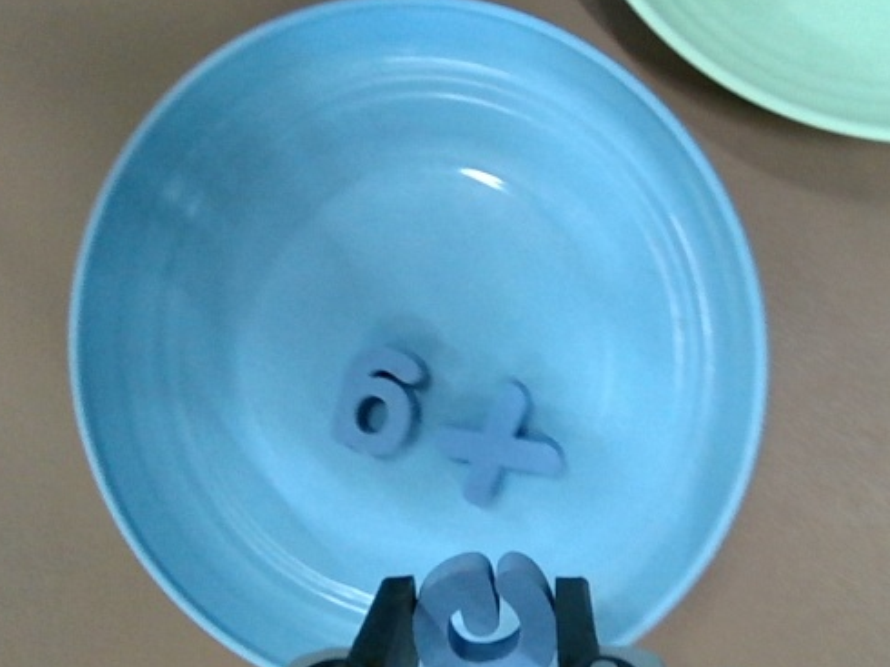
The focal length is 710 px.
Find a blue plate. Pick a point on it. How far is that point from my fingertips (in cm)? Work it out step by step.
Where the fingertips would meet: at (484, 613), depth ≈ 16.4 cm
Blue plate: at (420, 173), depth ≈ 21.3 cm
Forward = object depth - fingertip depth = 21.3 - 16.4 = 4.9 cm
Right of the fingertips ≈ -2.3 cm
Down from the fingertips ≈ -11.6 cm
Distance = sqrt(forward^2 + right^2 + down^2) = sqrt(4.9^2 + (-2.3)^2 + (-11.6)^2) = 12.8 cm
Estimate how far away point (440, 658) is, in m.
0.149
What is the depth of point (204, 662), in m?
0.239
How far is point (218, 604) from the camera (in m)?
0.214
